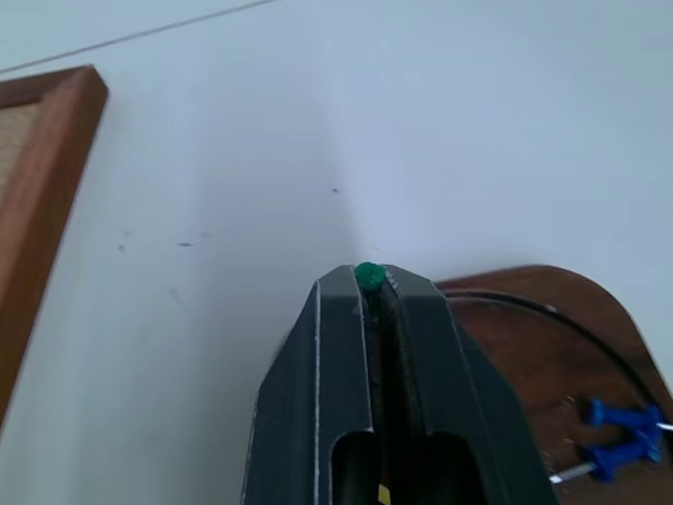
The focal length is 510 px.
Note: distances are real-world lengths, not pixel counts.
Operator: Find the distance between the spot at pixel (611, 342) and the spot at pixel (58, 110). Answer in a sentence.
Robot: I'd say 0.200 meters.
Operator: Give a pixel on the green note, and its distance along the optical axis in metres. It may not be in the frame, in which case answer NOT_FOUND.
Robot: NOT_FOUND
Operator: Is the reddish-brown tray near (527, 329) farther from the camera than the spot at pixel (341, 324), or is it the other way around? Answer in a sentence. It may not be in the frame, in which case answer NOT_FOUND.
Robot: The reddish-brown tray near (527, 329) sits farther back.
